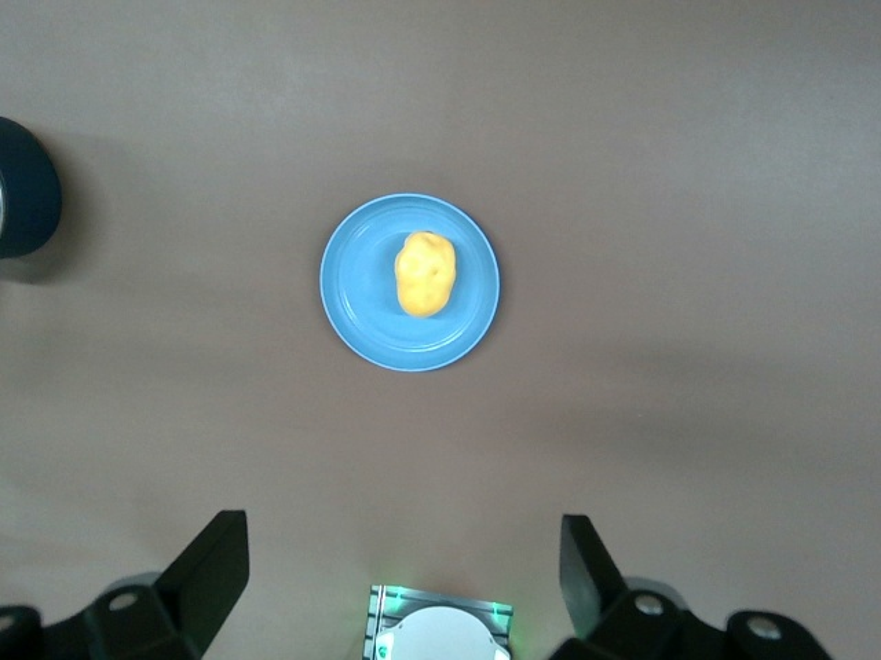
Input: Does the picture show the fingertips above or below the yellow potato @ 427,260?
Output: below
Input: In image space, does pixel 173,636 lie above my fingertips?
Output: no
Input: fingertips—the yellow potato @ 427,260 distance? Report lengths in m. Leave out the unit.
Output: 0.407
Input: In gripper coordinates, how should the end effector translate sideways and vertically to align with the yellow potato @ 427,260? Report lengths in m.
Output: 0.002 to the left and 0.088 up
